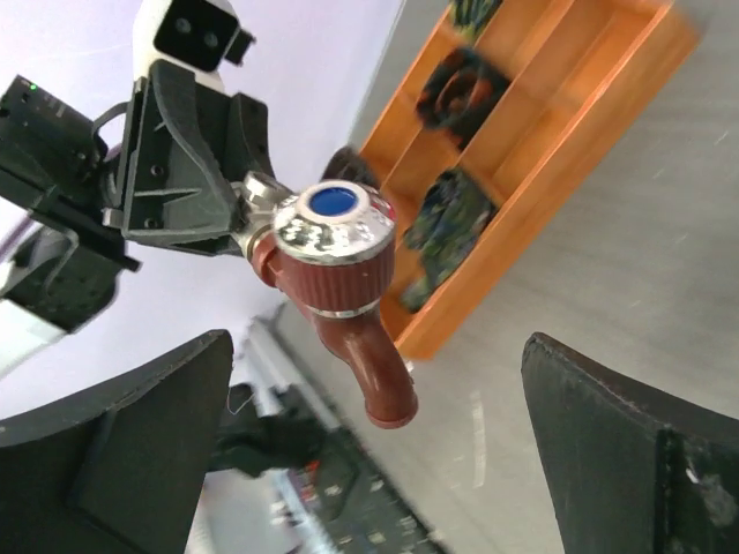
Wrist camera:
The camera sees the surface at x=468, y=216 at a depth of 41 centimetres.
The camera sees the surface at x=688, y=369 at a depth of 30 centimetres.
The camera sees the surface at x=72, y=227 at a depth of 35 centimetres.
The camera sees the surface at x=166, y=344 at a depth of 82 centimetres.
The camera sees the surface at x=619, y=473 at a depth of 9 centimetres.
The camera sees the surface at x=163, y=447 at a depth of 11 centimetres.
